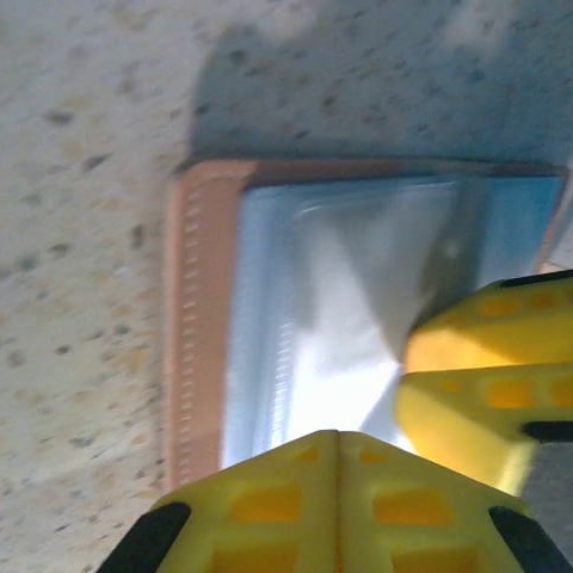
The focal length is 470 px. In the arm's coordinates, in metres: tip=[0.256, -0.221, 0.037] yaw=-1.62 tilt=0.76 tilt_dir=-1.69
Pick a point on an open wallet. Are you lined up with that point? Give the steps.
Open wallet: pixel (207, 358)
Going straight down, the gripper lands at: (267, 395)
Error right in the image: about -0.012 m
Error up in the image: about 0.015 m
Image right, in the arm's axes = (cos(yaw), sin(yaw)) = (cos(-1.62), sin(-1.62)) = (-0.049, -0.999)
Image up, in the arm's axes = (-sin(yaw), cos(yaw)) = (0.999, -0.049)
Move = error right * image right + error up * image up = -0.012 * (-0.049, -0.999) + 0.015 * (0.999, -0.049) = (0.016, 0.011) m
Goal = tip + move = (0.256, -0.221) + (0.016, 0.011) = (0.272, -0.210) m
Distance to move = sqrt(0.016^2 + 0.011^2) = 0.019 m
Lined up (within 0.02 m)? 0.019 < 0.02, so yes
